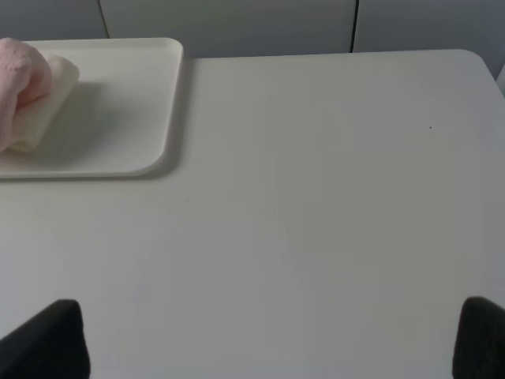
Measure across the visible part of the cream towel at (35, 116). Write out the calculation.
Actual size ≈ 11.7 cm
Endpoints: (15, 150), (68, 61)
Size in pixels = √((68 − 15)² + (150 − 61)²) = 104 px
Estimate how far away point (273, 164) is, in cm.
49.1
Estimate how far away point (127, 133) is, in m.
0.52
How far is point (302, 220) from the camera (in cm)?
44.6
